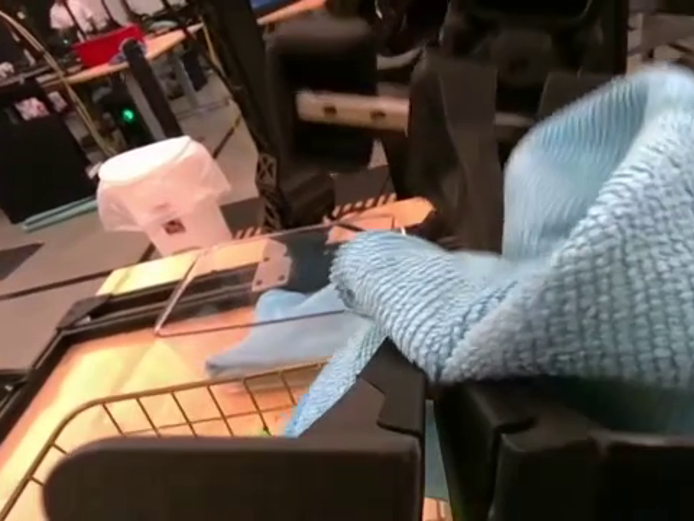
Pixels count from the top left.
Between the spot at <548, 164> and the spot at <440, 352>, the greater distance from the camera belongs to the spot at <548, 164>.
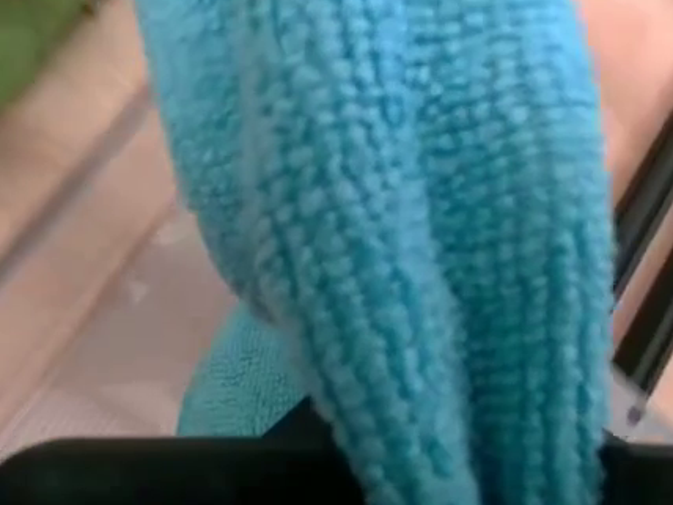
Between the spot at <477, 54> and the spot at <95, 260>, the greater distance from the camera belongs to the spot at <95, 260>.
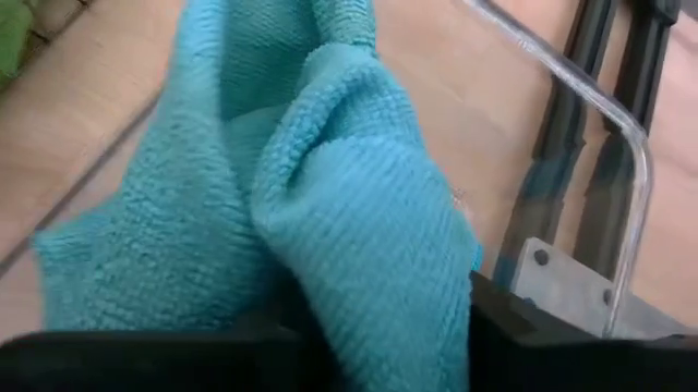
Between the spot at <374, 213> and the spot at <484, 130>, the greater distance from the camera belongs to the spot at <484, 130>.
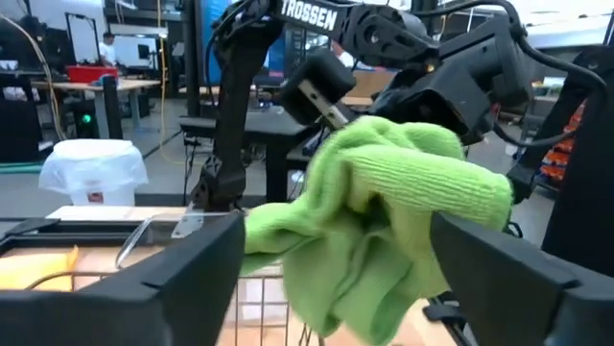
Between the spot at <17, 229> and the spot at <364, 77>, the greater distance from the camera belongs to the spot at <364, 77>.
